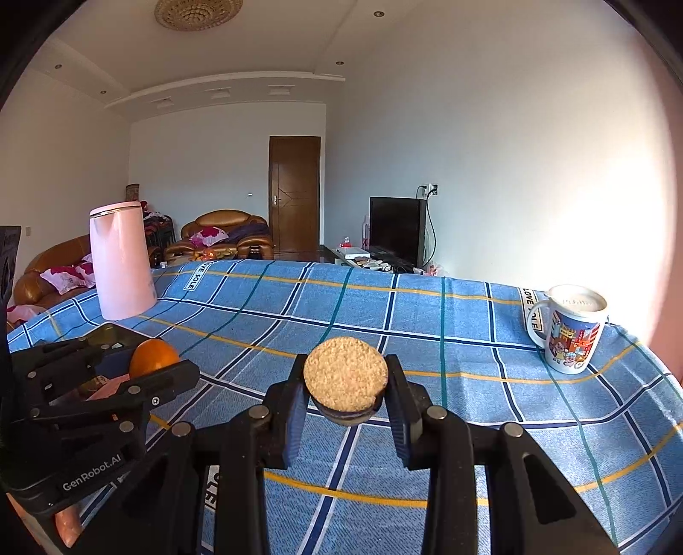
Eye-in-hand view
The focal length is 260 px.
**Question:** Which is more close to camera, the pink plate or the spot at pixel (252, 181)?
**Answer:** I can't answer that: there isn't a pink plate in the photo.

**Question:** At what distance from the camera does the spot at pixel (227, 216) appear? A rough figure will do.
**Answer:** 3.5 meters

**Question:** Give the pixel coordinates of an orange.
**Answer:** (152, 356)

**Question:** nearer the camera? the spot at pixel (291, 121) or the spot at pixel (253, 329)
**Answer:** the spot at pixel (253, 329)

